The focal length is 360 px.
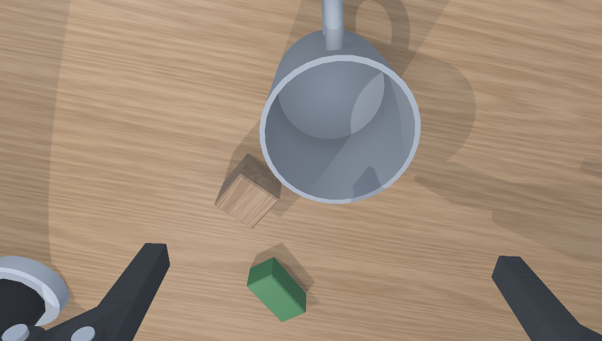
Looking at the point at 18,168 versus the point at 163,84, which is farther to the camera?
the point at 18,168

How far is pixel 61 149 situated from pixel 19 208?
0.090 metres

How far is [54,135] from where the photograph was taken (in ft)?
1.014

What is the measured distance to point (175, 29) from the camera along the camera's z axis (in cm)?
26.5

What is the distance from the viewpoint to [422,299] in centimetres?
39.6

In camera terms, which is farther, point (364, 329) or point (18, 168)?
point (364, 329)

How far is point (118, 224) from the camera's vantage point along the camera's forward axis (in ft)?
1.162

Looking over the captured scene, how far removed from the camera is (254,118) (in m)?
0.297

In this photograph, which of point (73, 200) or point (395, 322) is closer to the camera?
point (73, 200)

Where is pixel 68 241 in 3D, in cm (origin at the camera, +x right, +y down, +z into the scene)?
(-23.9, 7.3, 36.7)

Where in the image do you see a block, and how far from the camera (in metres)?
(249, 192), 0.287 metres

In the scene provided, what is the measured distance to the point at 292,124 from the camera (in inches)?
11.59

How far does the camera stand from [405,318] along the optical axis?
1.350 feet

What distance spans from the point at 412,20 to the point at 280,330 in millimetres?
359

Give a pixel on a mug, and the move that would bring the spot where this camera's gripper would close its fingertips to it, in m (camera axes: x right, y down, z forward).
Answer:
(338, 116), offset (0.021, -0.072, 0.178)

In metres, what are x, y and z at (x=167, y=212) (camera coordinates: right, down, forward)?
(-0.130, 0.040, 0.346)

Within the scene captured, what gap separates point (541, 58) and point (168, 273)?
0.396m

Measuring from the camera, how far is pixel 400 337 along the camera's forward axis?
16.82 inches

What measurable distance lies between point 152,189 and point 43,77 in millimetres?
124
